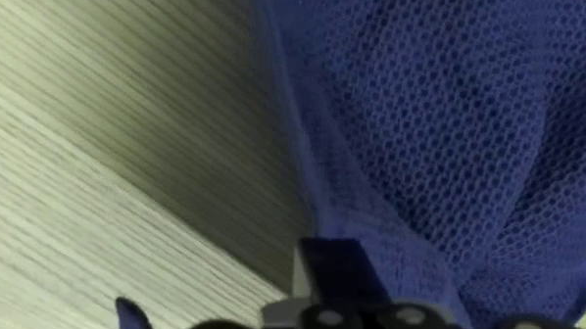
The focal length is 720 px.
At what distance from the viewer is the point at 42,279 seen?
31.2 cm

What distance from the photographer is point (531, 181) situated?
1.168 feet

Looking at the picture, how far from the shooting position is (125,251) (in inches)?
12.86

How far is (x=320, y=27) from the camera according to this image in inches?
12.45

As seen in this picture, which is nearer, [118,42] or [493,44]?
[118,42]

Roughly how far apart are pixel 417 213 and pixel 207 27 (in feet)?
0.405

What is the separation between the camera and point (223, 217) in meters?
0.345

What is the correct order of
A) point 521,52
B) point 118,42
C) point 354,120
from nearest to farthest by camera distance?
1. point 118,42
2. point 354,120
3. point 521,52

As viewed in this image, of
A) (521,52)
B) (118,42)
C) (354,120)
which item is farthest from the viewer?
(521,52)

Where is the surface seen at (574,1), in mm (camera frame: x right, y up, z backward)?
(127, 74, -353)

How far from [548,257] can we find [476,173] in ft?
0.212

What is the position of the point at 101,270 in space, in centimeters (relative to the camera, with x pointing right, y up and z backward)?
(-9.0, -5.0, -32.4)

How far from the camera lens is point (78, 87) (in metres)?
0.295

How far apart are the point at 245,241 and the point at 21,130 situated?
123 millimetres

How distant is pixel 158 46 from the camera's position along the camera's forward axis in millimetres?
305

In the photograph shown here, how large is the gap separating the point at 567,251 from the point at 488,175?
68mm

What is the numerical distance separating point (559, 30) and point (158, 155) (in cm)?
19.5

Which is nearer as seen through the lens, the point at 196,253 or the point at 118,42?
the point at 118,42

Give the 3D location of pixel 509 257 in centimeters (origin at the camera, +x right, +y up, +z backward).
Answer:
(10.0, -4.4, -35.0)

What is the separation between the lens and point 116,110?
0.305m

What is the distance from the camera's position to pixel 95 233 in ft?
1.040

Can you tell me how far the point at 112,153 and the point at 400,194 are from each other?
129mm
